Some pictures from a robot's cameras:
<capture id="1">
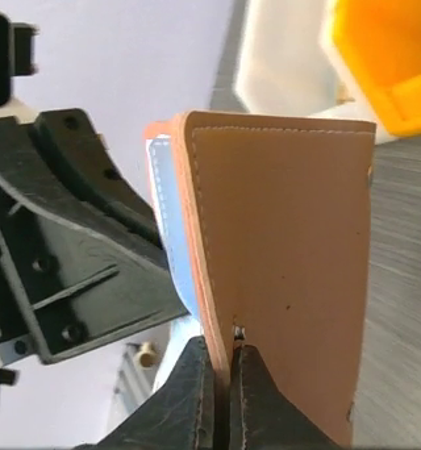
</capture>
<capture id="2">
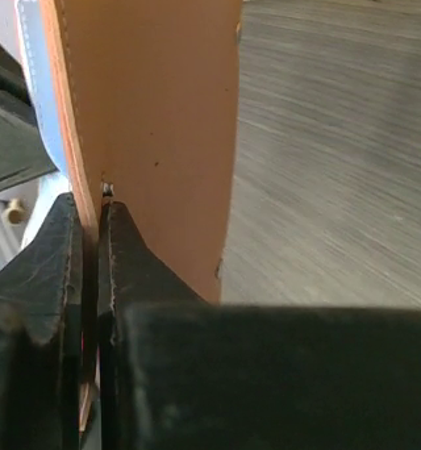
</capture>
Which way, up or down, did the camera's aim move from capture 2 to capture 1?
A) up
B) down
A
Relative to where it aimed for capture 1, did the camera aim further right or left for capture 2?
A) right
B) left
A
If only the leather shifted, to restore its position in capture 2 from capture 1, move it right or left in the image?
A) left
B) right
A
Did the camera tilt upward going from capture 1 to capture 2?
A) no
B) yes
A
